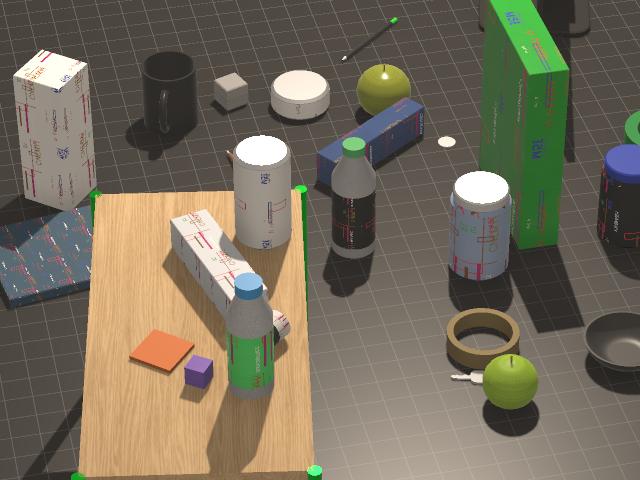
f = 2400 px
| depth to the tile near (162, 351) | 2.65 meters. |
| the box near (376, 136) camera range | 3.37 meters. |
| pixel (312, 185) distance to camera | 3.36 meters. |
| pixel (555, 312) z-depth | 3.14 meters. |
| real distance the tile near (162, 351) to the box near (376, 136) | 0.81 meters. |
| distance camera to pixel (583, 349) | 3.08 meters. |
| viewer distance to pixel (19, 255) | 3.21 meters. |
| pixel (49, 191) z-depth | 3.31 meters. |
